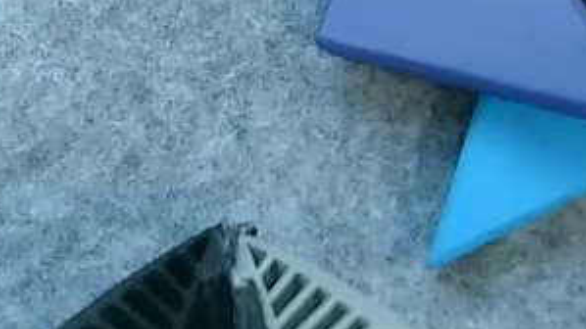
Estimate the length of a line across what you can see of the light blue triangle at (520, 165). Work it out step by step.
True size ≈ 1.8 cm
Opposite edges: (485, 96), (543, 211)
Apparent size = √((543 − 485)² + (211 − 96)²) = 129 px
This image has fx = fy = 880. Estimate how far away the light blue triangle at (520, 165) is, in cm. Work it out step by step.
Depth = focal length × true size / apparent size = 880 × 1.8 / 129 = 12.3 cm
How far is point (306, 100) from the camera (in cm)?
13.7
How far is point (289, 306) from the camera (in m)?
0.11
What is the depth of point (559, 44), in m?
0.11
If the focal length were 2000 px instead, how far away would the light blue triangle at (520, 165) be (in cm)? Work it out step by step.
Depth = focal length × true size / apparent size = 2000 × 1.8 / 129 = 27.9 cm
